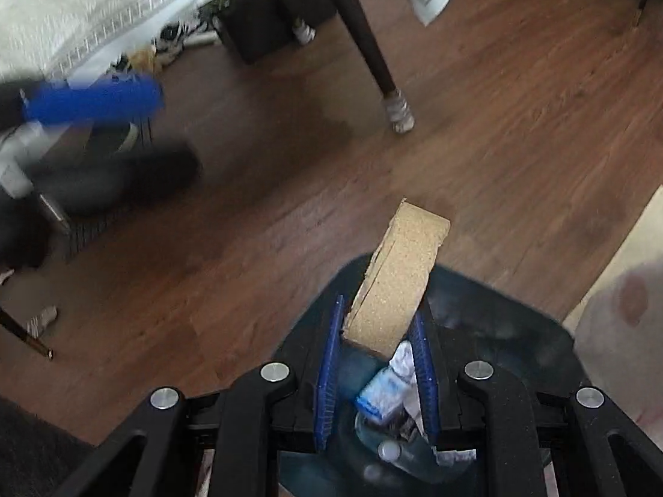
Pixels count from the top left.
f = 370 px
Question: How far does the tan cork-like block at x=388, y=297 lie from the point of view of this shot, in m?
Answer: About 0.106 m.

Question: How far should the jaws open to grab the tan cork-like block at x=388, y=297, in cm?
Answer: Just about 1.8 cm.

